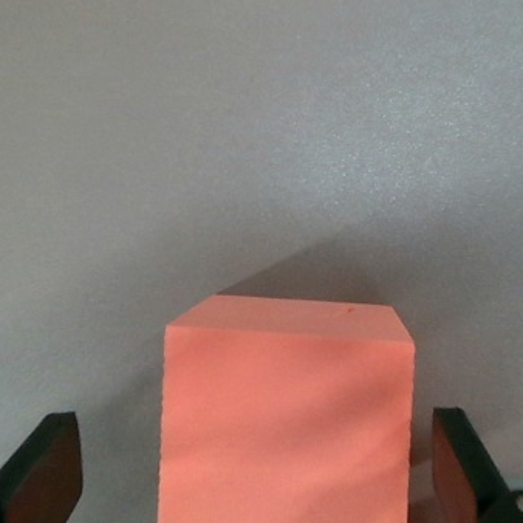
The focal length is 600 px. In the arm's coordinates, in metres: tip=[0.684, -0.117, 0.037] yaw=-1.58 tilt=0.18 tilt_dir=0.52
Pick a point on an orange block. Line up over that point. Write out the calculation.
Orange block: pixel (283, 475)
Spot straight below the gripper: (256, 421)
Error right in the image ~ 0.009 m
Error up in the image ~ -0.007 m
Image right, in the arm's axes = (cos(yaw), sin(yaw)) = (cos(-1.58), sin(-1.58)) = (-0.009, -1.000)
Image up, in the arm's axes = (-sin(yaw), cos(yaw)) = (1.000, -0.009)
Move = error right * image right + error up * image up = 0.009 * (-0.009, -1.000) + (-0.007) * (1.000, -0.009) = (-0.007, -0.009) m
Target = tip + move = (0.684, -0.117) + (-0.007, -0.009) = (0.677, -0.126) m
Distance to move = sqrt((-0.007)**2 + (-0.009)**2) = 0.011 m
Lined up to begin with (within 0.02 m)? 0.011 < 0.02, so yes
